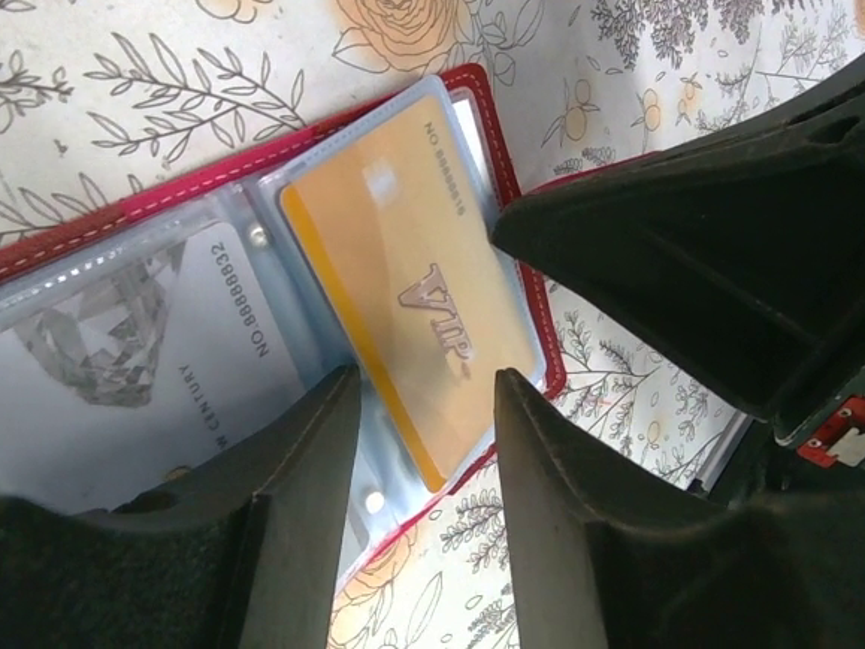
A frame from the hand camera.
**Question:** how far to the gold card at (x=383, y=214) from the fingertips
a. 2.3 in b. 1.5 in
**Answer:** b.

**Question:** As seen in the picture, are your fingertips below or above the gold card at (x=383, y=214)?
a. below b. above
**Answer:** a.

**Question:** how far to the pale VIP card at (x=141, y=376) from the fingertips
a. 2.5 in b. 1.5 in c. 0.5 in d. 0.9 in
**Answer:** a.

